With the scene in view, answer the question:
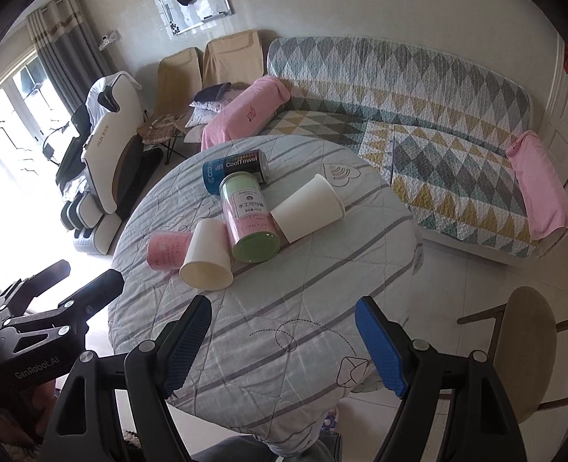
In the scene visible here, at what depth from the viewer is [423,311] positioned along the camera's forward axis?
86.0cm

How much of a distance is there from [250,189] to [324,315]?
0.675 feet

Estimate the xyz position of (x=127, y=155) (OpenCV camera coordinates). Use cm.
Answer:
(-125.8, -62.1, 148.6)

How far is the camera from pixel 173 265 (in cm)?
32.1

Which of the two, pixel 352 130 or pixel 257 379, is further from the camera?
pixel 352 130

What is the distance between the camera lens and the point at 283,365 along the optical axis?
9.70 inches

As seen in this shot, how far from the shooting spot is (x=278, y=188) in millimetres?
408

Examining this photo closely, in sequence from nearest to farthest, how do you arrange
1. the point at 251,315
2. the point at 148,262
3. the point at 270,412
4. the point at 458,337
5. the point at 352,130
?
the point at 270,412
the point at 251,315
the point at 148,262
the point at 458,337
the point at 352,130

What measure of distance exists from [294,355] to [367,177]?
0.311 m

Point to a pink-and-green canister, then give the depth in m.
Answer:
(248, 223), 0.297 m

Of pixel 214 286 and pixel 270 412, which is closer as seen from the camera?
pixel 270 412

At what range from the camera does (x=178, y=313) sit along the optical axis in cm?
30.9

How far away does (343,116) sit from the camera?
114.9 centimetres

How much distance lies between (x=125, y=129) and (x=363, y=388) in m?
2.130

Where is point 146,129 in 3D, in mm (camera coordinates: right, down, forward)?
(-1177, -886, 1589)

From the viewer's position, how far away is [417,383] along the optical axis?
0.175ft

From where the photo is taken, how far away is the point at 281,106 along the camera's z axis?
125.5 cm

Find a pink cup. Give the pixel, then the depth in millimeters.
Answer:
(166,251), 313 millimeters

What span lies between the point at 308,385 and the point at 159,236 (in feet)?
0.982

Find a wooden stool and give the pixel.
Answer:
(529, 353)
